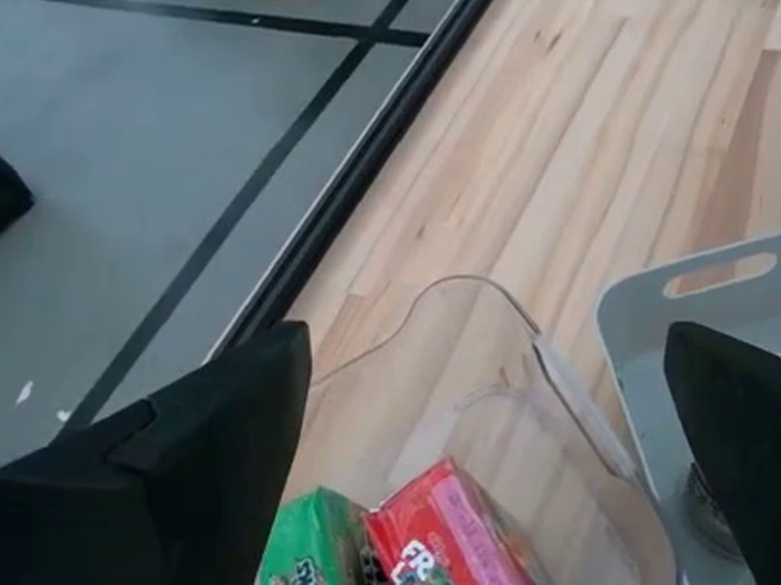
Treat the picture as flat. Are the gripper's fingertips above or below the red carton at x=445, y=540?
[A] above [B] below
A

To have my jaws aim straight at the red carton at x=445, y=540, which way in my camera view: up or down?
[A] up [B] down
B

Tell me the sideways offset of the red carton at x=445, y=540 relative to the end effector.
left by 7 millimeters

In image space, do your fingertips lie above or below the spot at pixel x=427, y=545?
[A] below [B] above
B

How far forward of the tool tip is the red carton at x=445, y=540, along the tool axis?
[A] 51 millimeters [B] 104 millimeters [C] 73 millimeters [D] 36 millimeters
C

